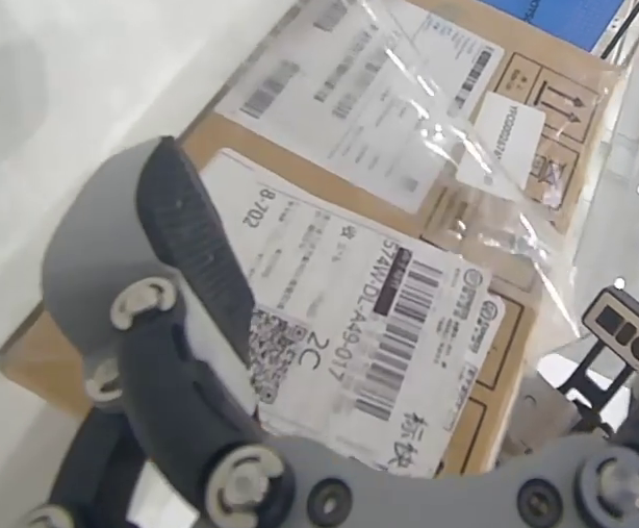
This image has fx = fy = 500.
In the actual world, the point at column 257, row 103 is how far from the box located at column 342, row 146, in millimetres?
41
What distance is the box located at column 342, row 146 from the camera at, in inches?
8.0
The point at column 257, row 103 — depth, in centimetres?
21.0
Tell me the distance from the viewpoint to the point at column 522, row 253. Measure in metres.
0.189
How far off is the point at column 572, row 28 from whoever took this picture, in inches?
92.8
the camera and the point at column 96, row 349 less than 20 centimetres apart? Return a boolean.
true
